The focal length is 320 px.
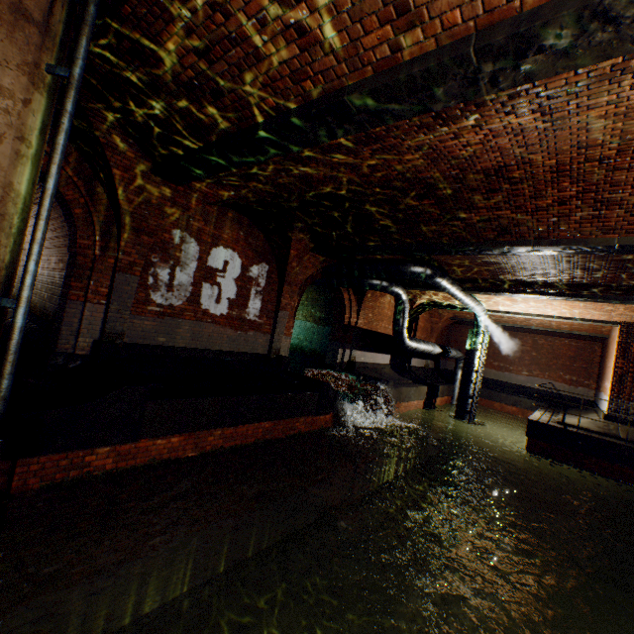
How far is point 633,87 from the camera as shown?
300 cm

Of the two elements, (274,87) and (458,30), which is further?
(274,87)

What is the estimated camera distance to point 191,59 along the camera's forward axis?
3715 millimetres

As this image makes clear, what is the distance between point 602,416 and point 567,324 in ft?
20.1

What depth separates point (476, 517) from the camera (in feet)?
45.7

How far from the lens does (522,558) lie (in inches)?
440

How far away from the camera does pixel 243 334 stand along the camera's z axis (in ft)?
32.8

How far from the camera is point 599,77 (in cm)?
289

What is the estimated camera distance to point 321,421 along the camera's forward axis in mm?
9930

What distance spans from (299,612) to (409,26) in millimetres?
10900

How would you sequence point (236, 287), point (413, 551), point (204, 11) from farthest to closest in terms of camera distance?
1. point (413, 551)
2. point (236, 287)
3. point (204, 11)

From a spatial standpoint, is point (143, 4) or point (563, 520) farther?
point (563, 520)

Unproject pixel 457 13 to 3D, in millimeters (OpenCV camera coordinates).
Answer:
(1109, -2402, 2508)

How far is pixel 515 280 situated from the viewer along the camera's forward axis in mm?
10297

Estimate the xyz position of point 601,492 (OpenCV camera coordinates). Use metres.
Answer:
(9.63, 5.95, 10.72)

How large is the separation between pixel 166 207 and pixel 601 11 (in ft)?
23.9

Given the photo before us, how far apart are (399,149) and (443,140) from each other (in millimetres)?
619

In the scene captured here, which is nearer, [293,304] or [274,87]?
[274,87]

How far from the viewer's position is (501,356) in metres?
23.8

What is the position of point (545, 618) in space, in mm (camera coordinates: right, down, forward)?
(6652, 8787, 9234)

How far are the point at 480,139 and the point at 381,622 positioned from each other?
35.8ft

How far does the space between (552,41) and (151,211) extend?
712 centimetres

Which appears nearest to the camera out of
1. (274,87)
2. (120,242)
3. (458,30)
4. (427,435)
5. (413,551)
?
(458,30)
